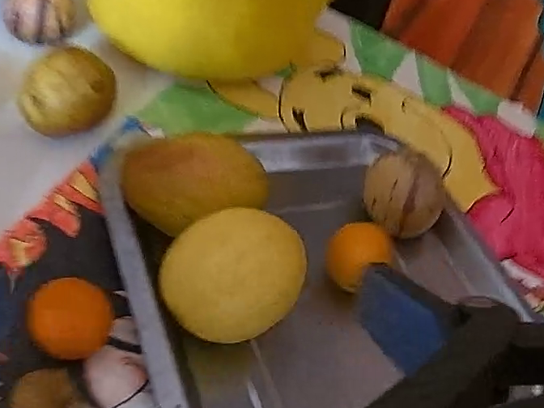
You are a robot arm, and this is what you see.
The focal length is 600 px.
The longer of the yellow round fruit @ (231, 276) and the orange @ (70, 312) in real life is the yellow round fruit.
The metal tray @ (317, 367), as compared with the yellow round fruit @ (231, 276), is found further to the right in the image.
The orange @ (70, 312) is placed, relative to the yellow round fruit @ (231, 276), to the left in this shot.
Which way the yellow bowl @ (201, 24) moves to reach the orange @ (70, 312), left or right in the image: left.
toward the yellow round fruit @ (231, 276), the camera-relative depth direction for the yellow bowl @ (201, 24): closer
